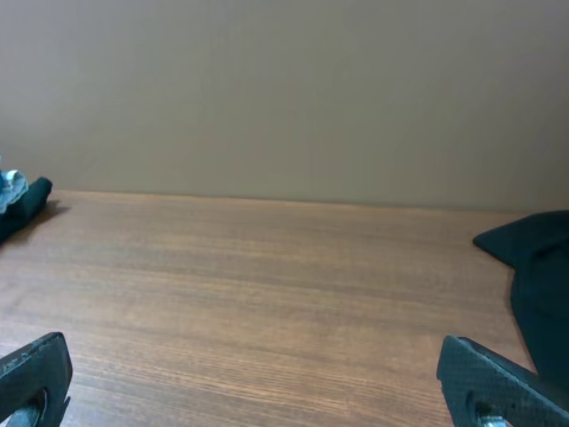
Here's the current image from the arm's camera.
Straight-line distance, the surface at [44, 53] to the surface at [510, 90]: 69.6 cm.
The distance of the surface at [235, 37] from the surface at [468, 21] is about 30.5 cm.
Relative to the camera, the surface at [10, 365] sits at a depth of 7.0 cm.
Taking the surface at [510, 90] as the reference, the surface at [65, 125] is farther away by 13.1 cm.
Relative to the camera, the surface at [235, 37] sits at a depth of 54.0 cm.
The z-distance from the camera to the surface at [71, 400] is 29.7 cm.
